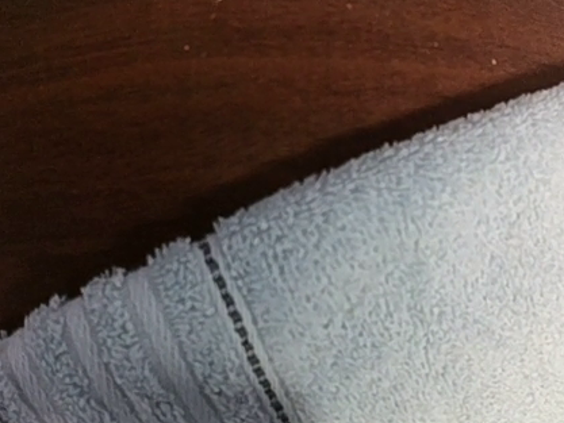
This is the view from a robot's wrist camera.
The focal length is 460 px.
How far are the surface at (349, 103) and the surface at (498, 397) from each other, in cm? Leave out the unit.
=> 9.2
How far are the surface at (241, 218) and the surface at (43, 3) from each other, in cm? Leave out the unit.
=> 6.5
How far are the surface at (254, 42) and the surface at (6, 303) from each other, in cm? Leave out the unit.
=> 7.9
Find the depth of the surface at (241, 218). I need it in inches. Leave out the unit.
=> 3.7
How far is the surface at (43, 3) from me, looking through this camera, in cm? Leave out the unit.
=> 8.4
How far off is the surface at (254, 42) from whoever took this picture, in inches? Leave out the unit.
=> 3.8
